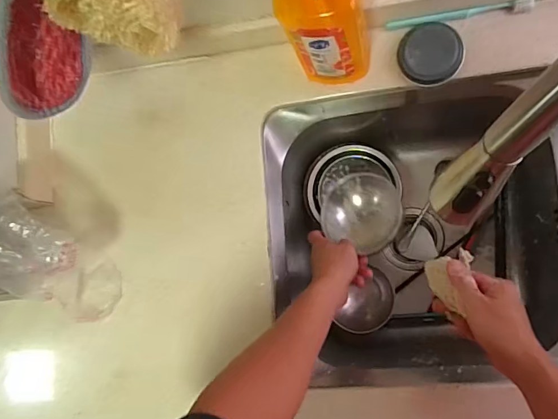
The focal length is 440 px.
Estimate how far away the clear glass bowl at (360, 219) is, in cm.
67.9
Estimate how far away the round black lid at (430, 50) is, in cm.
57.3
